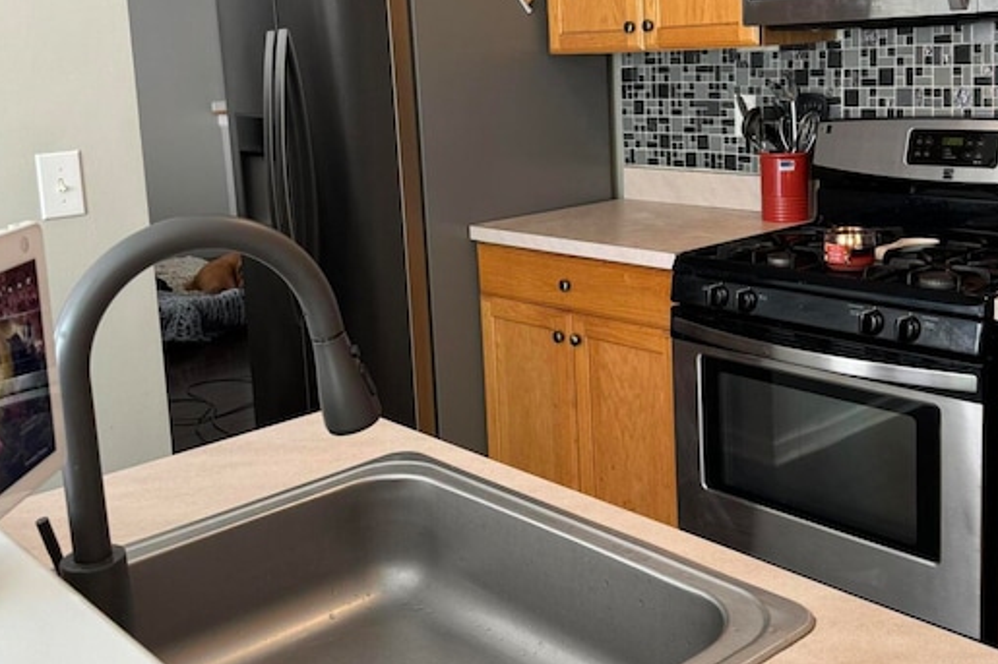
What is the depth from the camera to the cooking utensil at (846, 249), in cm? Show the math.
Edges: (823, 249), (876, 249)
Physical size parallel to the image plane ~ 11.2 cm
Size in pixels = 876 - 823 = 53 px
Focal length ~ 1190 px
Depth = focal length * physical size / size in pixels = 1190 * 11.2 / 53 = 251.5 cm
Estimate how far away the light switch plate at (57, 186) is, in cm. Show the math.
Edges: (57, 151), (64, 220)
Physical size parallel to the image plane ~ 13.2 cm
Size in pixels = sqrt((64 - 57)**2 + (220 - 151)**2) = 69 px
Depth = focal length * physical size / size in pixels = 1190 * 13.2 / 69 = 227.7 cm
